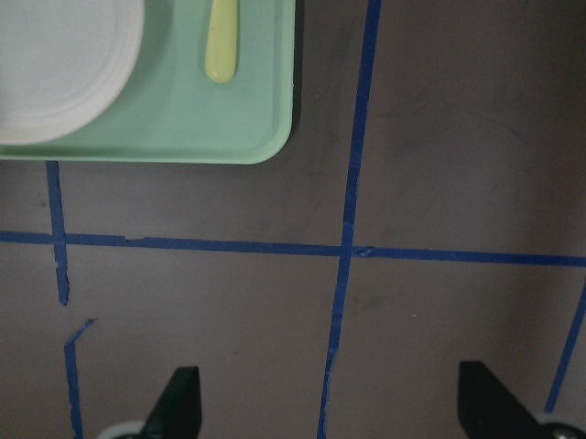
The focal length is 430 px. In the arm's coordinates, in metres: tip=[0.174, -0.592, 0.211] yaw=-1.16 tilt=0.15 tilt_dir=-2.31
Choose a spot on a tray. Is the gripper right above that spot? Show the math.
Tray: pixel (169, 114)
Where the gripper would land: (295, 230)
Error right in the picture: about -0.095 m
Error up in the picture: about 0.098 m
Picture right, in the arm's axes = (cos(yaw), sin(yaw)) = (cos(-1.16), sin(-1.16)) = (0.399, -0.917)
Picture up, in the arm's axes = (-sin(yaw), cos(yaw)) = (0.917, 0.399)
Move = error right * picture right + error up * picture up = -0.095 * (0.399, -0.917) + 0.098 * (0.917, 0.399) = (0.052, 0.126) m
New position = tip + move = (0.174, -0.592) + (0.052, 0.126) = (0.226, -0.466) m
Length of the move = sqrt(0.052^2 + 0.126^2) = 0.136 m
Lined up (within 0.02 m)? 0.136 >= 0.02, so no
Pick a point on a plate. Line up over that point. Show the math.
Plate: pixel (68, 50)
Where the gripper would land: (295, 230)
Error right in the picture: about -0.163 m
Error up in the picture: about 0.145 m
Picture right, in the arm's axes = (cos(yaw), sin(yaw)) = (cos(-1.16), sin(-1.16)) = (0.399, -0.917)
Picture up, in the arm's axes = (-sin(yaw), cos(yaw)) = (0.917, 0.399)
Move = error right * picture right + error up * picture up = -0.163 * (0.399, -0.917) + 0.145 * (0.917, 0.399) = (0.068, 0.207) m
New position = tip + move = (0.174, -0.592) + (0.068, 0.207) = (0.242, -0.385) m
Length of the move = sqrt(0.068^2 + 0.207^2) = 0.218 m
Lined up already (within 0.02 m)? 0.218 >= 0.02, so no
